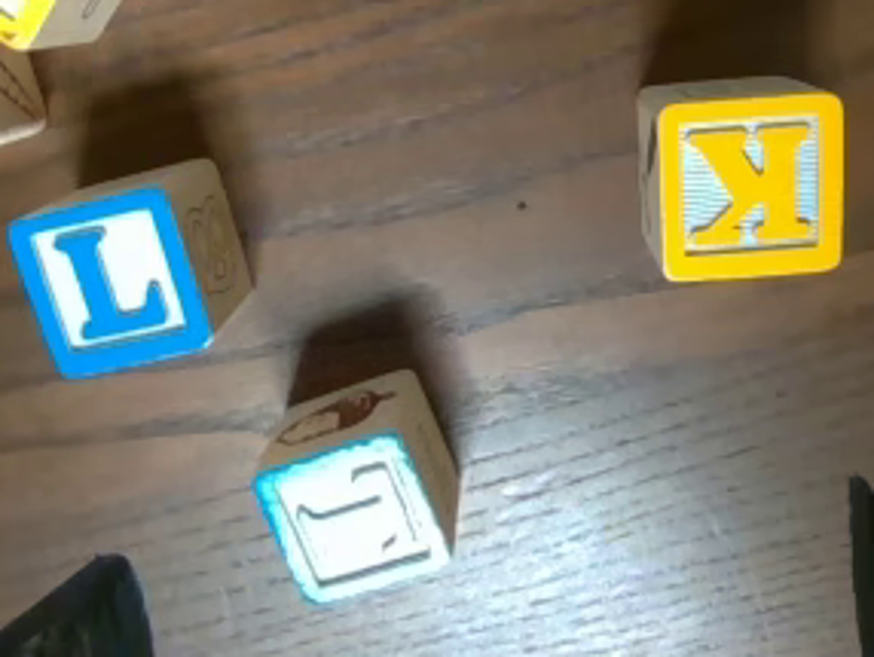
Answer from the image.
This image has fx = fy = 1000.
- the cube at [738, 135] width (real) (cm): 3.2
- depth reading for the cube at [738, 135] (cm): 16.2
